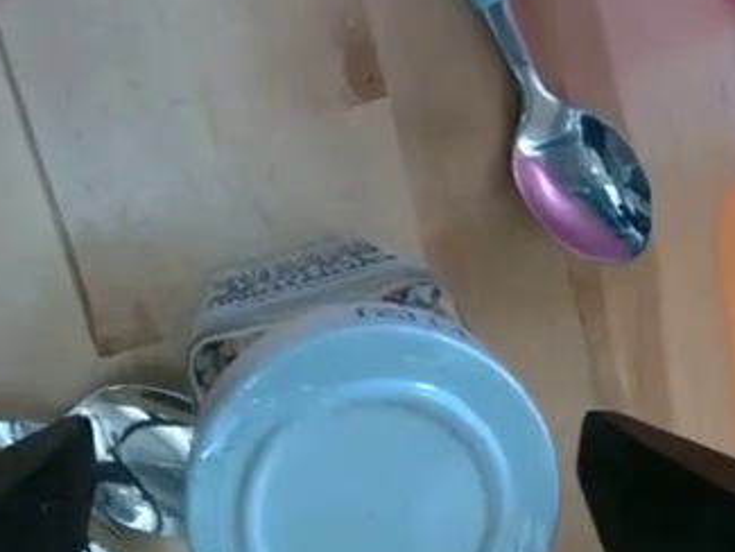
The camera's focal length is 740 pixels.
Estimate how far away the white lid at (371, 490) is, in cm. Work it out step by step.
Actual size: about 4.4 cm
Edge pixels: (188, 490), (557, 490)
Size in the image = 557 - 188 = 369 px
Depth = focal length * actual size / size in the image = 740 * 4.4 / 369 = 8.8 cm
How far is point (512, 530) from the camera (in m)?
0.088
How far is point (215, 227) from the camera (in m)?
0.185
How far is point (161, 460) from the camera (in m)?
0.183
